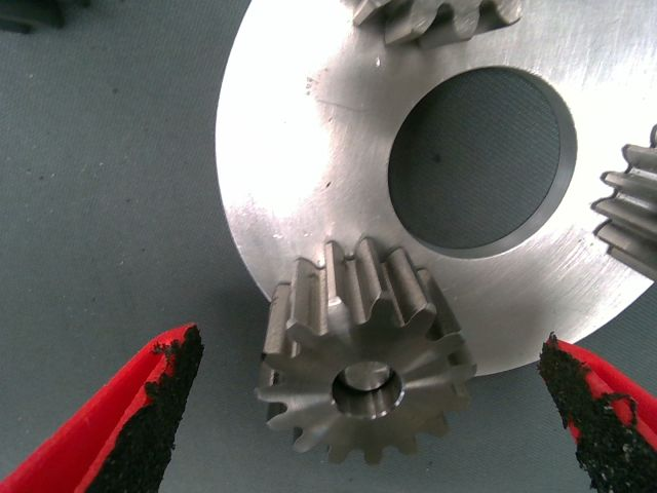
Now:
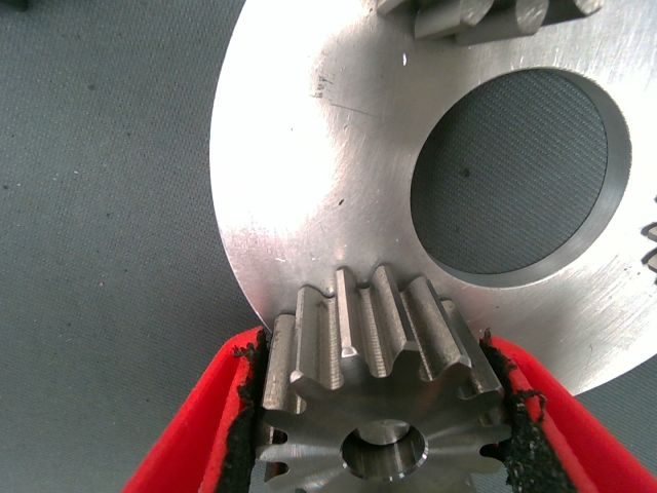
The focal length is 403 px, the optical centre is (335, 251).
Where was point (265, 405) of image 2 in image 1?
[265, 350]
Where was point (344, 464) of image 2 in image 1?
[333, 401]
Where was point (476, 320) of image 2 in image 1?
[451, 289]
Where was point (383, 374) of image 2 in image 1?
[363, 320]
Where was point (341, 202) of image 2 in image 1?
[328, 185]
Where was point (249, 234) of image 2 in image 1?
[251, 214]
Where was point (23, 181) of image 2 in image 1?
[56, 172]
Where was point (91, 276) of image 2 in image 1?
[113, 255]
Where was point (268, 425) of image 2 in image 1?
[269, 368]
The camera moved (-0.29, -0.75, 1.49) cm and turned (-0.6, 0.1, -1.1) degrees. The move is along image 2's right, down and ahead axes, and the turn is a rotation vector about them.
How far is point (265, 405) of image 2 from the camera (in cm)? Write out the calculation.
In image 1: (265, 350)
Lens distortion: small
Corrected for the turn = (265, 350) rotated by (0.6, -0.1, 1.1) degrees = (263, 344)
Disparity in y = 344 - 405 = -61 px
Pixels from centre = 344 - 251 = 93 px
Depth = (focal length * move down - pixels from centre * move ahead) / disparity = (403 * (-0.75) - 93 * 1.49) / (-61) = (-302.25 - 138.57) / (-61) = -440.82 / (-61) = 7.2 cm
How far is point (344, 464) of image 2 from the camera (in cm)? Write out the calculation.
In image 1: (333, 401)
Lens distortion: small
Corrected for the turn = (333, 401) rotated by (0.6, -0.1, 1.1) degrees = (329, 396)
Disparity in y = 396 - 464 = -68 px
Pixels from centre = 396 - 251 = 145 px
Depth = (focal length * move down - pixels from centre * move ahead) / disparity = (403 * (-0.75) - 145 * 1.49) / (-68) = (-302.25 - 216.05) / (-68) = -518.3 / (-68) = 7.6 cm
